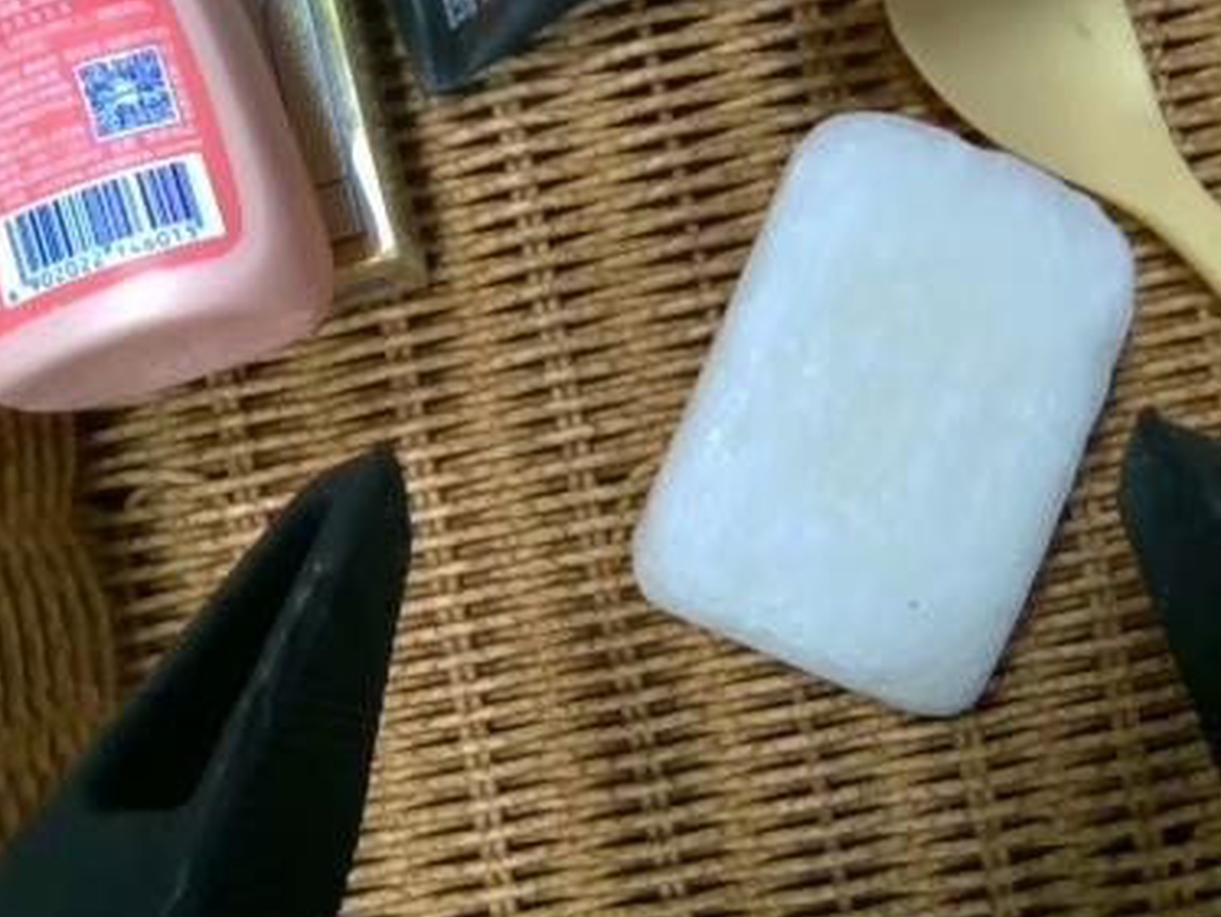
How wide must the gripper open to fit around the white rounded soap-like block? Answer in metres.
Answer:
0.059m
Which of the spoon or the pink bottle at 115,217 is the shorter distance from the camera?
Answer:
the pink bottle
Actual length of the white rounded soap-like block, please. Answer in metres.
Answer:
0.083m
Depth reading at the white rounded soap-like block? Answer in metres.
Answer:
0.157m
